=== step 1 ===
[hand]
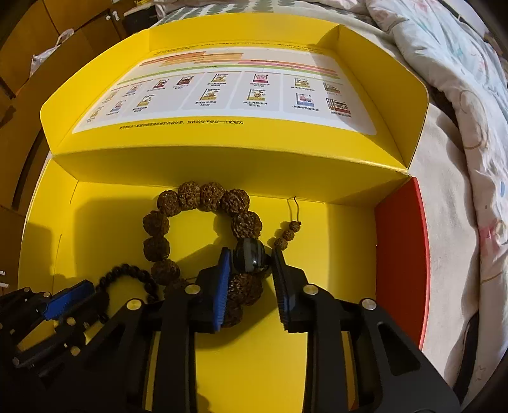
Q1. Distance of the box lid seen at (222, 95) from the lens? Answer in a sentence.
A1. It's 5.2 inches away.

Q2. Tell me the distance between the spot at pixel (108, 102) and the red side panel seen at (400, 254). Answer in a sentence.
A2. My estimate is 11.7 inches.

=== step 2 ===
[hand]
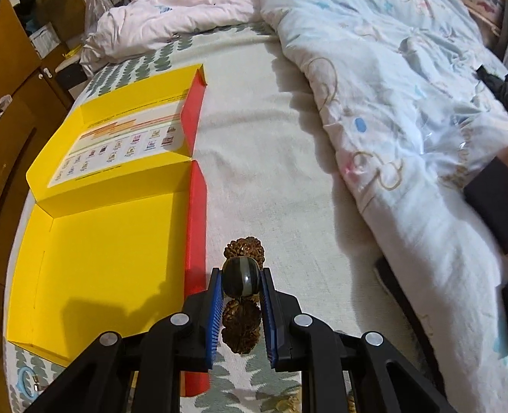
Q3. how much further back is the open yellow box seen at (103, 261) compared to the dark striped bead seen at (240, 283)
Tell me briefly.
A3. 6.5 inches behind.

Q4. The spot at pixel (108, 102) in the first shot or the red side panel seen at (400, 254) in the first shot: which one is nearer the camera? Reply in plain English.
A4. Going with the red side panel seen at (400, 254) in the first shot.

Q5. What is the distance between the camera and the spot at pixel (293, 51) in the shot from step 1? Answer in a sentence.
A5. The depth is 7.6 inches.

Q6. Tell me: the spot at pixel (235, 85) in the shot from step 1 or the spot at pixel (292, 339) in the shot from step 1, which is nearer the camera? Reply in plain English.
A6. Looks like the spot at pixel (292, 339) in the shot from step 1.

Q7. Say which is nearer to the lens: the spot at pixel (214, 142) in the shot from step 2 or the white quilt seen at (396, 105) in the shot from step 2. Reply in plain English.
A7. The white quilt seen at (396, 105) in the shot from step 2, I think.

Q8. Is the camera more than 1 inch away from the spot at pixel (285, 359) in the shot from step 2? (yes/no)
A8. Yes

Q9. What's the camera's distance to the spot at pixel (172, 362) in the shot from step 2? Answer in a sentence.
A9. The camera is 2.1 inches from the spot at pixel (172, 362) in the shot from step 2.

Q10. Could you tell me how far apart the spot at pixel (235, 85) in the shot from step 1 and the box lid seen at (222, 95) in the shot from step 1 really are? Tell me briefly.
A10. ~0.7 inches

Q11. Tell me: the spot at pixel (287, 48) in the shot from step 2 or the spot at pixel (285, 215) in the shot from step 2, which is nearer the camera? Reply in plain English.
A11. The spot at pixel (285, 215) in the shot from step 2, I think.

